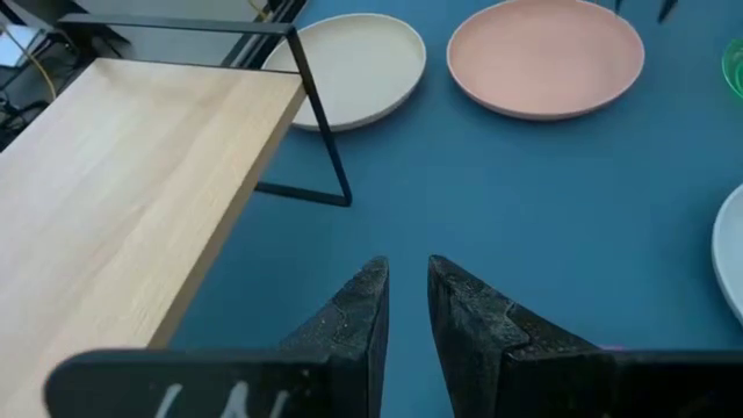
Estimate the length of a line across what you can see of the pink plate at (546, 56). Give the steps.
Physical span ≈ 19.6 cm
Opposite edges: (448, 60), (643, 60)
Apparent span = 643 - 448 = 195 px
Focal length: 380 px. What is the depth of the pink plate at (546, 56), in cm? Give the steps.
Depth = focal length · physical span / apparent span = 380 · 19.6 / 195 = 38.2 cm
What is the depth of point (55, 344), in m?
0.176
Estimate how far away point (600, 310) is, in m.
0.277
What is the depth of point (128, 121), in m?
0.258
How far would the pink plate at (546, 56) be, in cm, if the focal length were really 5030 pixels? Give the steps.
Depth = focal length · physical span / apparent span = 5030 · 19.6 / 195 = 505.6 cm
